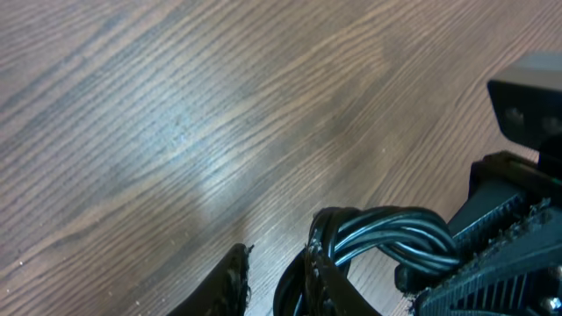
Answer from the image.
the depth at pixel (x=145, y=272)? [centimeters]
The distance from the camera to pixel (x=145, y=272) is 23.7 centimeters.
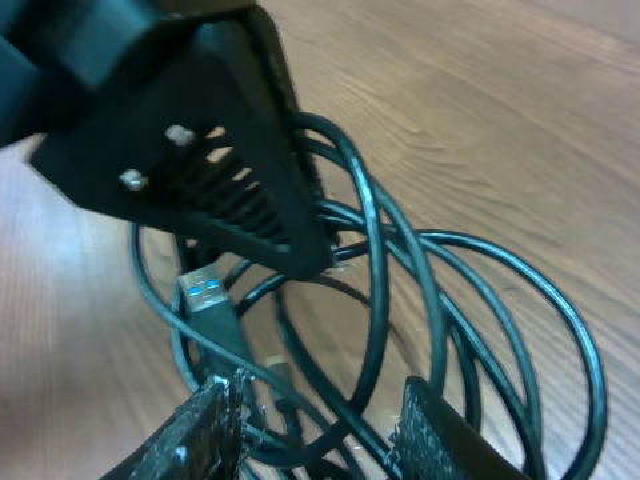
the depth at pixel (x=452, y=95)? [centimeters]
The distance from the camera to pixel (x=452, y=95) is 47.9 centimeters.
